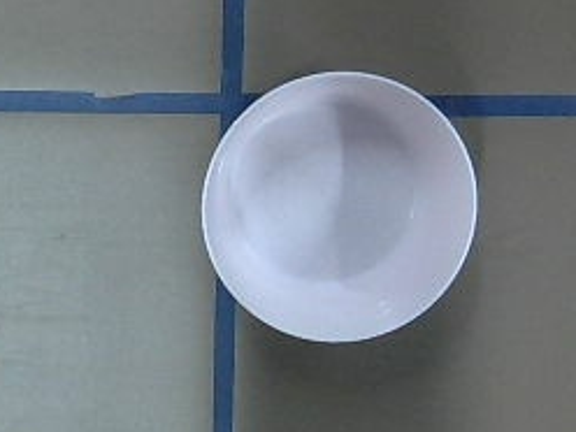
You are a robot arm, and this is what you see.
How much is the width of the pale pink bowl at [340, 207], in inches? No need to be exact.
5 in
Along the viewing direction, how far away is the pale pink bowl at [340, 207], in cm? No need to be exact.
50 cm
